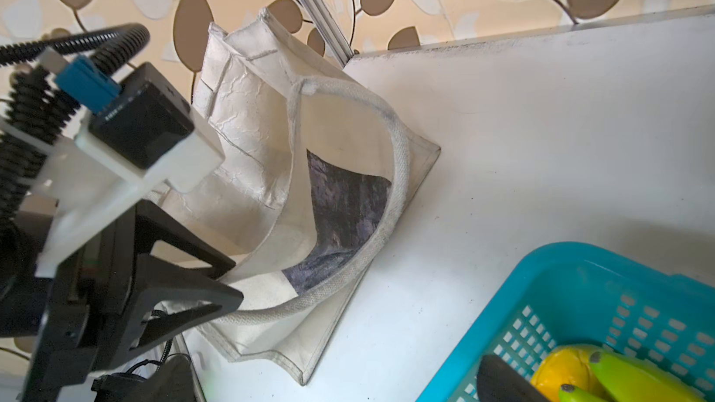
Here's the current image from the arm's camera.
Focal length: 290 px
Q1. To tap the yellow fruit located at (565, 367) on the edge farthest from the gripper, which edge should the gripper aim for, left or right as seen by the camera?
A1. right

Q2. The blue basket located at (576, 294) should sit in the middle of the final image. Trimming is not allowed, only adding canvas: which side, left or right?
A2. right

